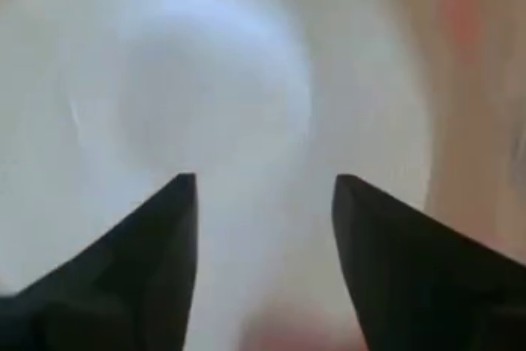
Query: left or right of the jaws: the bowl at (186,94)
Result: left
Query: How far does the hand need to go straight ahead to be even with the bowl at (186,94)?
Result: 11.0 in
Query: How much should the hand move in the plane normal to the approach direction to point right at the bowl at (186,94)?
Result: 1.3 in to the left, then 2.5 in down
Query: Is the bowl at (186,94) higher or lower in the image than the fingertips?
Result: higher
